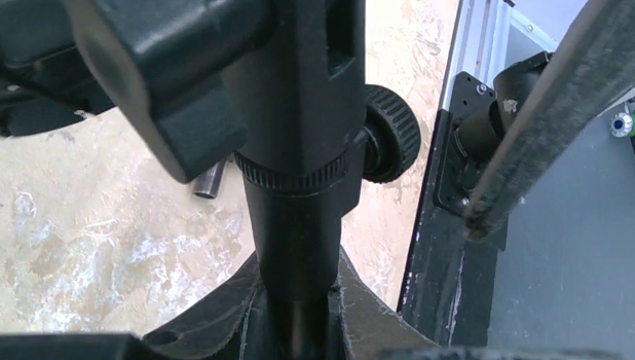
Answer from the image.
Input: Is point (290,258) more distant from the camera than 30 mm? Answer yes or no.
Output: yes
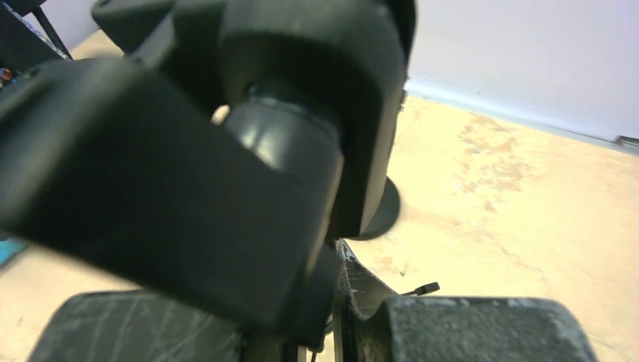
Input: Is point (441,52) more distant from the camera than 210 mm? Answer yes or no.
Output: yes
